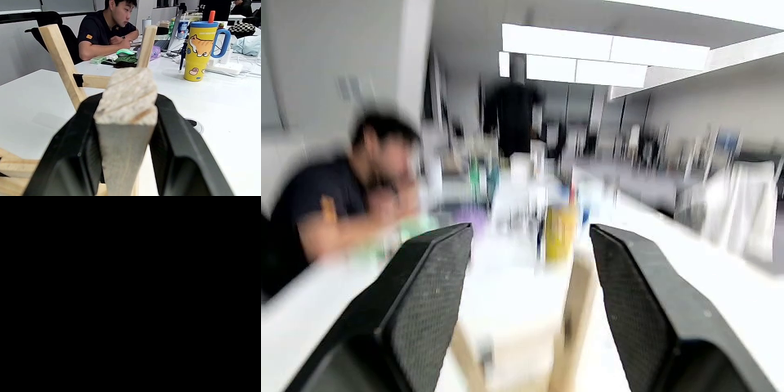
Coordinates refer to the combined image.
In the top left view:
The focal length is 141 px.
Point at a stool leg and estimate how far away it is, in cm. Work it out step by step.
Location: (126, 98)
Edge pixels: (98, 132), (153, 131)
Span in pixels = sqrt((153 - 98)^2 + (132 - 131)^2) = 55 px
Real span ≈ 2.4 cm
Depth = focal length * real span / span in pixels = 141 * 2.4 / 55 = 6.2 cm
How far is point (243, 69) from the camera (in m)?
0.61
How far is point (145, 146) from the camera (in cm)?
6.7
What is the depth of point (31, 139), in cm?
34.4
